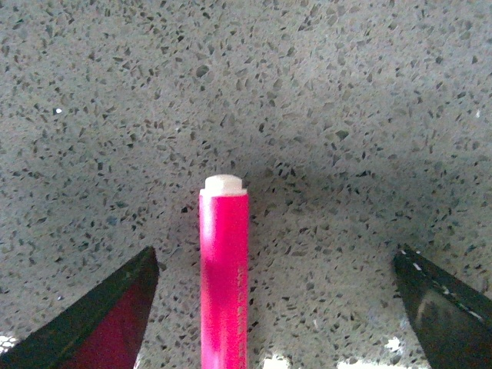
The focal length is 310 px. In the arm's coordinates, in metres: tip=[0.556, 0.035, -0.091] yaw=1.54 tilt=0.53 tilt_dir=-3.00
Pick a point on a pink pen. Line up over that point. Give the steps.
Pink pen: pixel (224, 215)
Where the gripper would land: (270, 253)
Offset right in the picture ≈ -0.014 m
Offset up in the picture ≈ 0.015 m
Picture right, in the arm's axes = (cos(yaw), sin(yaw)) = (cos(1.54), sin(1.54)) = (0.031, 1.000)
Picture up, in the arm's axes = (-sin(yaw), cos(yaw)) = (-1.000, 0.031)
Move = offset right · picture right + offset up · picture up = -0.014 · (0.031, 1.000) + 0.015 · (-1.000, 0.031) = (-0.015, -0.014) m
Target = tip + move = (0.556, 0.035) + (-0.015, -0.014) = (0.541, 0.021) m
Distance to move = √((-0.015)² + (-0.014)²) = 0.021 m
Lined up before moving (within 0.02 m)? 0.021 ≥ 0.02, so no
